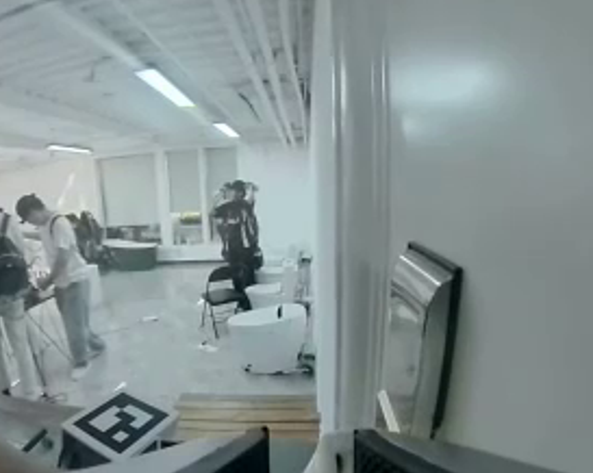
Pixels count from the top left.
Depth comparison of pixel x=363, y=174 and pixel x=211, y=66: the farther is pixel x=211, y=66.
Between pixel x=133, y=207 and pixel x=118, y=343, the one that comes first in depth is pixel x=118, y=343.
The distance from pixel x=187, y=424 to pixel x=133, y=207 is 3.48 m.
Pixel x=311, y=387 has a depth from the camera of 2.38 m.
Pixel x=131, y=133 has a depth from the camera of 4.33 m.
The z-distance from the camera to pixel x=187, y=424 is 1.78 m.
